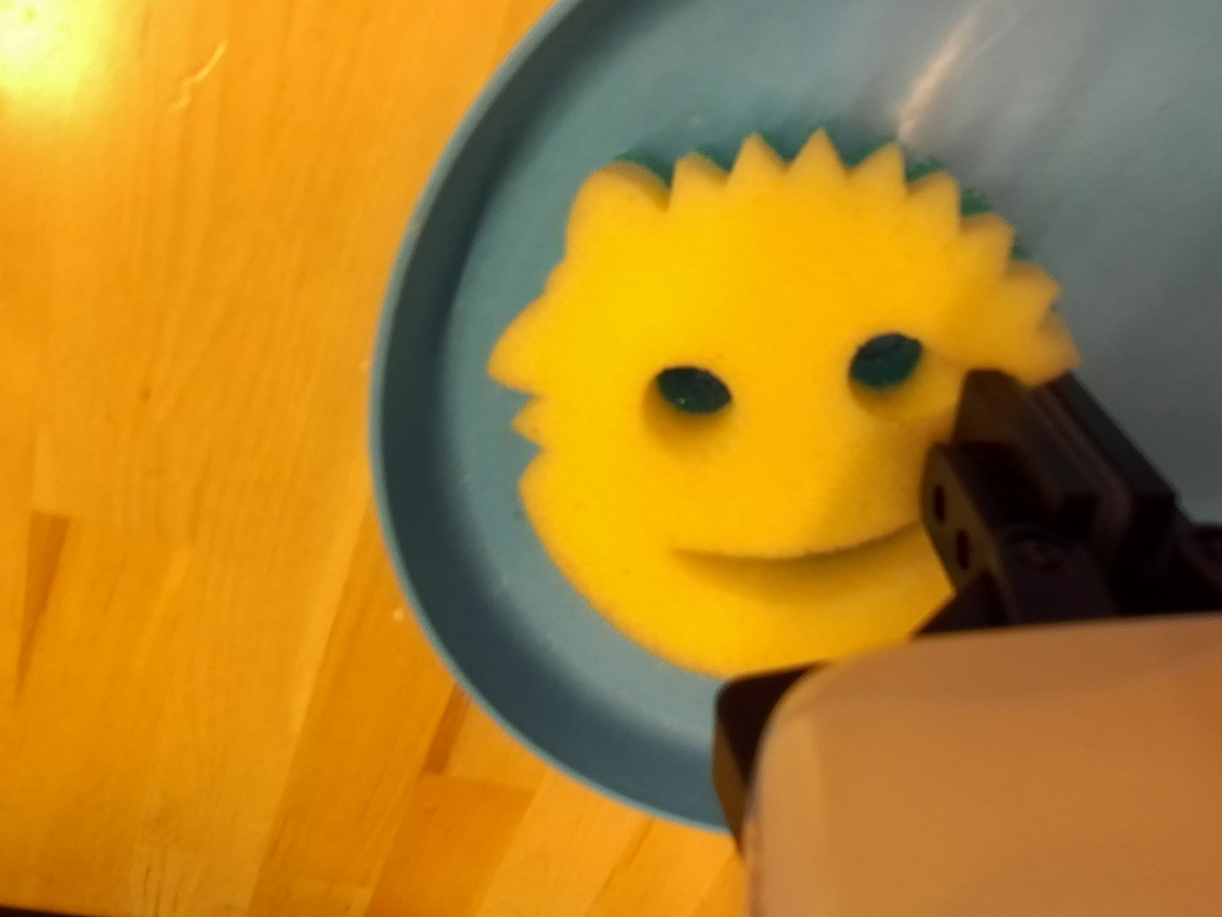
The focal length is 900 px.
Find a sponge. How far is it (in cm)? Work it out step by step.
Location: (763, 306)
Opposite edges: (634, 640), (894, 146)
Span in pixels = √((894 − 634)² + (640 − 146)²) = 558 px
Real span ≈ 9.9 cm
Distance = focal length × real span ÷ span in pixels = 900 × 9.9 ÷ 558 = 16.0 cm
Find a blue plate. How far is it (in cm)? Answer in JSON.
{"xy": [1205, 204], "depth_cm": 19.2}
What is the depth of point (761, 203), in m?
0.140
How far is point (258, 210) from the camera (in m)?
0.177
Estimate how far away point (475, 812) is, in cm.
27.4
